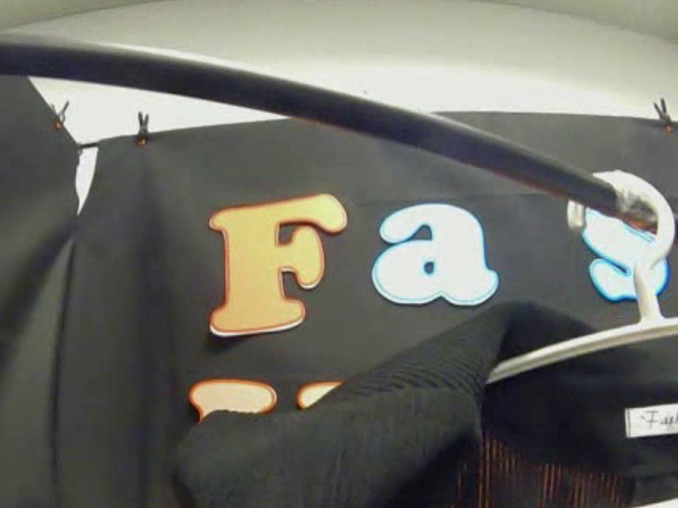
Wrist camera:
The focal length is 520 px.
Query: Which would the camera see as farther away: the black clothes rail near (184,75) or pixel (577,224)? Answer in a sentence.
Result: Pixel (577,224) is further away.
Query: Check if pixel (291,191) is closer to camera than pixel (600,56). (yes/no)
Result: Yes
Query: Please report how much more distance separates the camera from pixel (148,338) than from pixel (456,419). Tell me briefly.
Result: 792 mm farther.
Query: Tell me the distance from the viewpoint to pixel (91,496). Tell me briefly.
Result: Depth: 743 mm.
